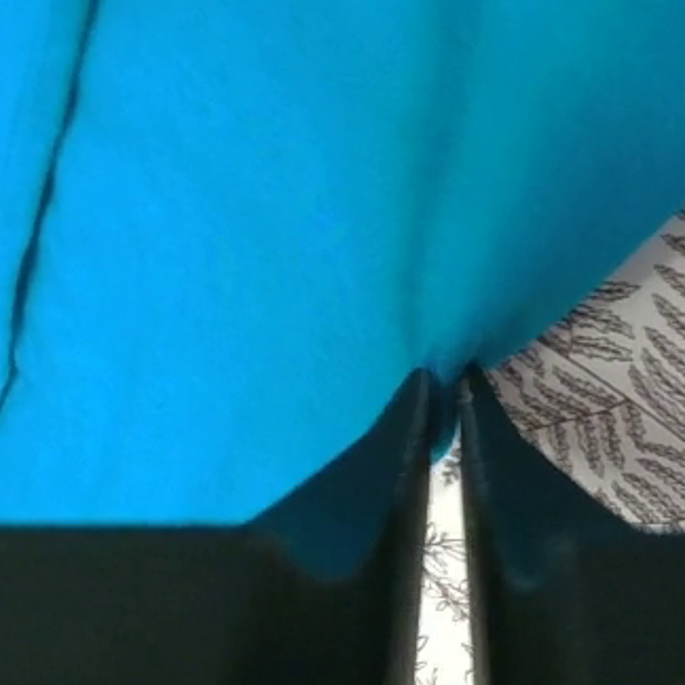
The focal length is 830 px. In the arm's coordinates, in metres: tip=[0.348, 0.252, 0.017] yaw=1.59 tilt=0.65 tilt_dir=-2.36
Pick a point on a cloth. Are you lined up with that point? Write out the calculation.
Cloth: pixel (432, 28)
Spot straight below the gripper: (445, 386)
Gap right in the image ≈ -0.001 m
Gap up in the image ≈ 0.063 m
Image right, in the arm's axes = (cos(yaw), sin(yaw)) = (cos(1.59), sin(1.59)) = (-0.019, 1.000)
Image up, in the arm's axes = (-sin(yaw), cos(yaw)) = (-1.000, -0.019)
Move = gap right · image right + gap up · image up = -0.001 · (-0.019, 1.000) + 0.063 · (-1.000, -0.019) = (-0.063, -0.002) m
New position = tip + move = (0.348, 0.252) + (-0.063, -0.002) = (0.285, 0.250) m
Distance to move = √((-0.063)² + (-0.002)²) = 0.063 m
Lined up (within 0.02 m)? 0.063 ≥ 0.02, so no
